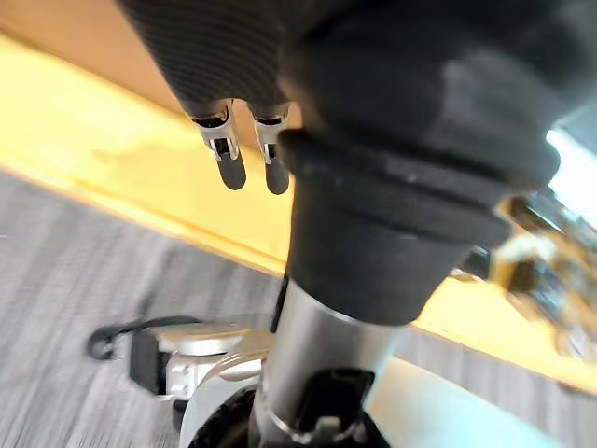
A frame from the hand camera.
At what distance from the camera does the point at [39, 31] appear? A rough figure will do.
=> From the viewpoint of this photo, the point at [39, 31] is 29 cm away.
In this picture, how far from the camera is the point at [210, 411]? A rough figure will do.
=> Measured from the camera, the point at [210, 411] is 12 cm away.
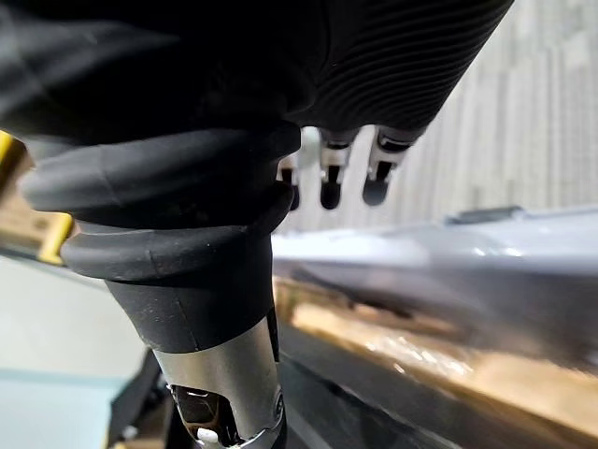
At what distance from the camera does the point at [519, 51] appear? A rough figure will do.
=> From the viewpoint of this photo, the point at [519, 51] is 59 cm away.
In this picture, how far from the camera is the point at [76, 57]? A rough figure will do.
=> Measured from the camera, the point at [76, 57] is 3 cm away.
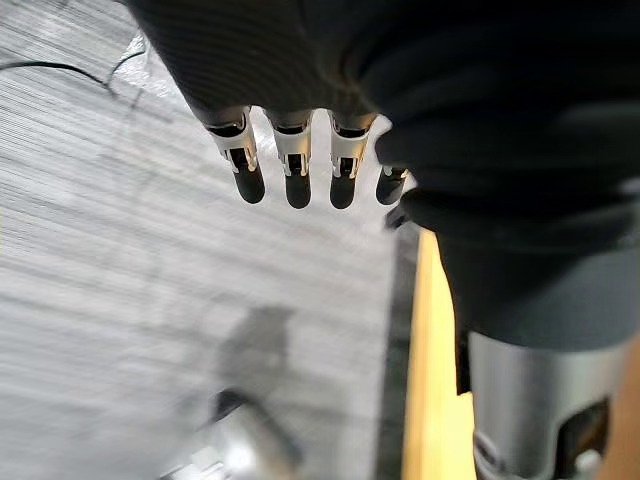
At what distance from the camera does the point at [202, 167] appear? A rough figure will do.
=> From the viewpoint of this photo, the point at [202, 167] is 59 cm away.
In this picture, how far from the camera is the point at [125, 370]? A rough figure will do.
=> Measured from the camera, the point at [125, 370] is 45 cm away.
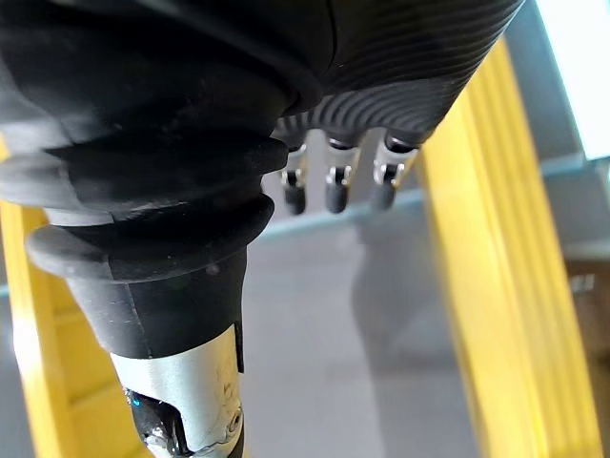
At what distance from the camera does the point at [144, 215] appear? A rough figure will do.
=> From the viewpoint of this photo, the point at [144, 215] is 5 cm away.
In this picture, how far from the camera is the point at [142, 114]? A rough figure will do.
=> Measured from the camera, the point at [142, 114] is 4 cm away.
